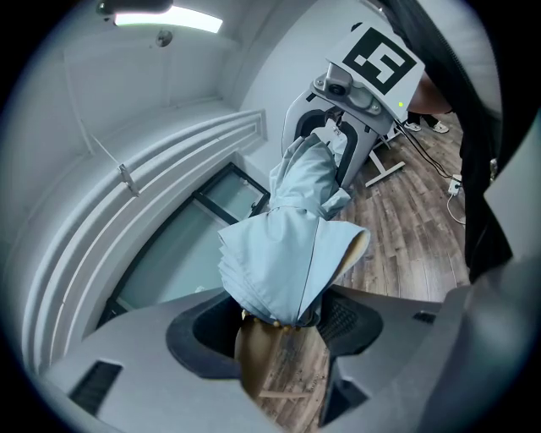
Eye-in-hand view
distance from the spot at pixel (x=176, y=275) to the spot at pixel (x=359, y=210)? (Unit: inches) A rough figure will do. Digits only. 93
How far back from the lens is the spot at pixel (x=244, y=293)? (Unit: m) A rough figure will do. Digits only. 0.08
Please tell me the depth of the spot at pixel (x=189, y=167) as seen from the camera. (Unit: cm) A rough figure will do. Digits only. 142
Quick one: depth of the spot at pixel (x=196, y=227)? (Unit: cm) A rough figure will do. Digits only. 155
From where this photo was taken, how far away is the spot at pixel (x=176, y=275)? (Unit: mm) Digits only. 1217
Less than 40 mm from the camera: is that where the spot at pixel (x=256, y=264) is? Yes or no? no
